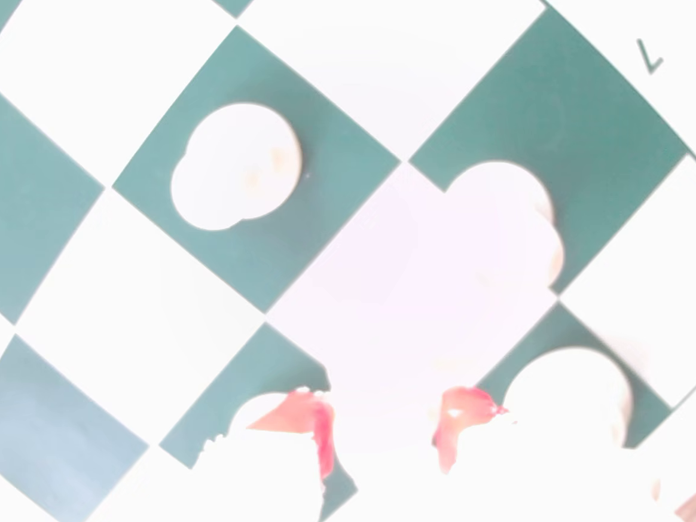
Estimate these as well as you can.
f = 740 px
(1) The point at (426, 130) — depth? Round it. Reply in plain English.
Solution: The point at (426, 130) appears at a camera distance of 12cm.
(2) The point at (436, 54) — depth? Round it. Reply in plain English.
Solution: The point at (436, 54) appears at a camera distance of 12cm.
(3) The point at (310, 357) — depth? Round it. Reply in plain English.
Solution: The point at (310, 357) appears at a camera distance of 13cm.
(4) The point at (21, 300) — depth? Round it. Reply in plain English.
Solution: The point at (21, 300) appears at a camera distance of 13cm.
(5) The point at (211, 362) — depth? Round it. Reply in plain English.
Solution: The point at (211, 362) appears at a camera distance of 14cm.
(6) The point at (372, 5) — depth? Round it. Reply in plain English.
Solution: The point at (372, 5) appears at a camera distance of 12cm.
